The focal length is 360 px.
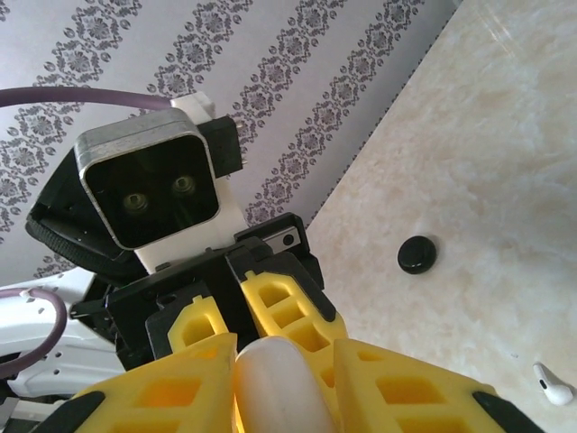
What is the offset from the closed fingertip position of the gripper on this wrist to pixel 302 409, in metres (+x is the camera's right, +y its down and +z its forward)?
(0.002, 0.007, -0.014)

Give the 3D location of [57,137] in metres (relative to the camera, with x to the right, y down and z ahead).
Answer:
(-0.381, -0.136, 0.578)

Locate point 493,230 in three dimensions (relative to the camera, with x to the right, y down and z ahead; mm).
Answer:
(222, 11, 381)

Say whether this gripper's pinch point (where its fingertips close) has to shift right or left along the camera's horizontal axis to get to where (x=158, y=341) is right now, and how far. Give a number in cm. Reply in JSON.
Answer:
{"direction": "left", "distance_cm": 4.6}

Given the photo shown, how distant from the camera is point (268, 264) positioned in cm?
14.6

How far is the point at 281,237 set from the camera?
0.178 metres

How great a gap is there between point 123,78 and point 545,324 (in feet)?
2.142

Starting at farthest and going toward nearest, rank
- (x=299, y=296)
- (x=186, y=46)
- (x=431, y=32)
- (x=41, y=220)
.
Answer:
(x=431, y=32) → (x=186, y=46) → (x=41, y=220) → (x=299, y=296)

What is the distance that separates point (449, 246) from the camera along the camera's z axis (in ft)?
1.363

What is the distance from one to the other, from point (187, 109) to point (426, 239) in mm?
354

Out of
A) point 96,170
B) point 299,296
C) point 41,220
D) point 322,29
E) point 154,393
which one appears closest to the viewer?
point 154,393

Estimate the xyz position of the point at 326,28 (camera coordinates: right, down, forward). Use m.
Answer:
(0.071, -0.359, 0.660)

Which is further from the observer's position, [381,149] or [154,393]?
[381,149]

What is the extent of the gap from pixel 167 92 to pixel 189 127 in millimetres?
550

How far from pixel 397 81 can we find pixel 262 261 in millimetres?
702

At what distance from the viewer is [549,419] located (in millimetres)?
268

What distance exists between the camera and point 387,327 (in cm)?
43.2

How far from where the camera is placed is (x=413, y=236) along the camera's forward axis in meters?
0.470

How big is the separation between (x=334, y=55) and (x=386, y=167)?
25.7cm

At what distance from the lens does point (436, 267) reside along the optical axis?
41.6cm

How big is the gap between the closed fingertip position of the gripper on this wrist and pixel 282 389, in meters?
0.012

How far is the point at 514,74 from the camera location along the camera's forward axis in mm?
464

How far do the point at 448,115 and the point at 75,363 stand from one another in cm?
57.3

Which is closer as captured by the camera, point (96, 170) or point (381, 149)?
point (96, 170)

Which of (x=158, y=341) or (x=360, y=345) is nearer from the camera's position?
(x=360, y=345)

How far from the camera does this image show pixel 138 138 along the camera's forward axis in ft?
0.384

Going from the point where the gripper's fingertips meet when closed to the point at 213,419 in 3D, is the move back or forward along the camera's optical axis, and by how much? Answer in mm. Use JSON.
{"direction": "back", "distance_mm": 34}
